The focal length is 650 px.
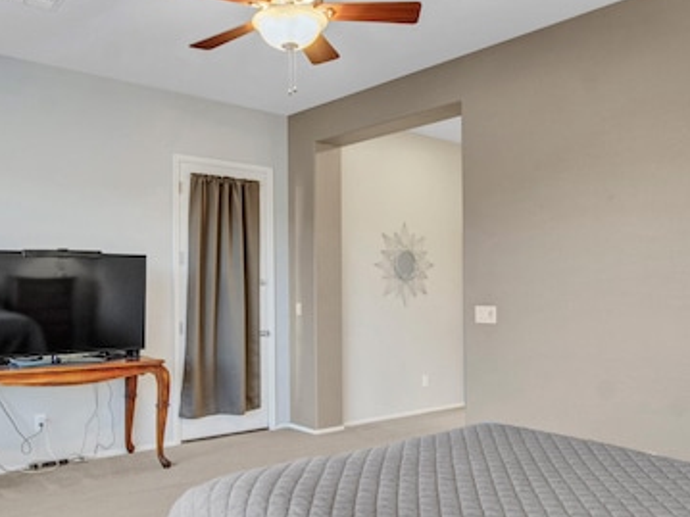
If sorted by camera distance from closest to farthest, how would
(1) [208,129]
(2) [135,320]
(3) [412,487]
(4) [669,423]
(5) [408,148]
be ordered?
(3) [412,487] → (4) [669,423] → (2) [135,320] → (1) [208,129] → (5) [408,148]

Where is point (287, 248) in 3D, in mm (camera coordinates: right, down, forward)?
(-516, -78, 5713)

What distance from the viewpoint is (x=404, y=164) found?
6.51 metres

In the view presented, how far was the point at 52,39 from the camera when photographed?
3949mm

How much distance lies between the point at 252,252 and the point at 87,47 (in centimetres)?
202

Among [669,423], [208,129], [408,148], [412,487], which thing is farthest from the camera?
[408,148]

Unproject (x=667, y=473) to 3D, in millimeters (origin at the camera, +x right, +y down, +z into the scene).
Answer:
(925, 623, 1923)

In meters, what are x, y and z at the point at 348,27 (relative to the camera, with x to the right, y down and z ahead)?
(0.01, -1.34, 3.91)

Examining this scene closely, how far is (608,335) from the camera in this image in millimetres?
3664

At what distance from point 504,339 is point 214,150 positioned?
8.96ft

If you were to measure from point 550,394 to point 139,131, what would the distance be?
11.1 feet

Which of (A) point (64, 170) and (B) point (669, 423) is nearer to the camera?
(B) point (669, 423)

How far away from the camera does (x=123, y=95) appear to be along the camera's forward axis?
4786 mm

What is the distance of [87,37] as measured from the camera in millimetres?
3936

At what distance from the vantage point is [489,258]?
4.23 m

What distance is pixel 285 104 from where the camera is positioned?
17.9ft

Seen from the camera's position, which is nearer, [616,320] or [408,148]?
[616,320]

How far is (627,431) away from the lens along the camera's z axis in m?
3.56

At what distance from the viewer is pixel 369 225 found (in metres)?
6.16

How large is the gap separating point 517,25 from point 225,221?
2.57m

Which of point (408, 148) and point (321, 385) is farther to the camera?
point (408, 148)

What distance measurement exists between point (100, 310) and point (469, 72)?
2.89 metres

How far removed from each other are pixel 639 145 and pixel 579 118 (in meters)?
0.38
